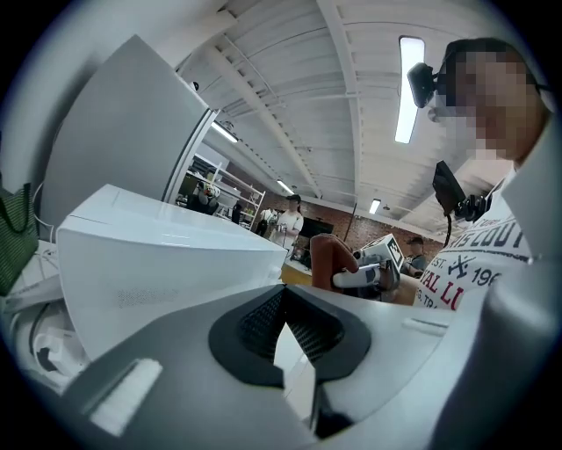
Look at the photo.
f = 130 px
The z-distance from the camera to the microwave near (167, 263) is 4.9 in.
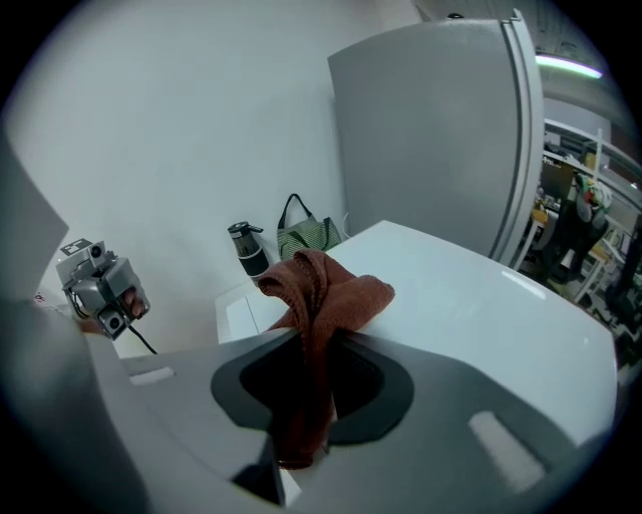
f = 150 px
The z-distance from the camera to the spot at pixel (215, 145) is 13.8 in.
